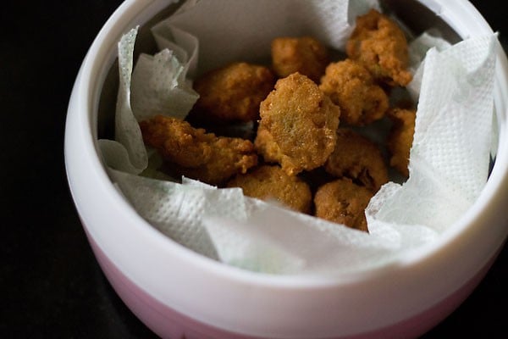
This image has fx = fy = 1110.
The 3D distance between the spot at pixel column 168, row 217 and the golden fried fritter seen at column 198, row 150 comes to 1.7 in.
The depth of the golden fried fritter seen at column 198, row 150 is 19.1 in.
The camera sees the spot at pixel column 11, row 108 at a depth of 22.3 in.
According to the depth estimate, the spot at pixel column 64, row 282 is 20.2 in from the camera.
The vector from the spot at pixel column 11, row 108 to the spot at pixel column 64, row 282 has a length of 4.2 in.
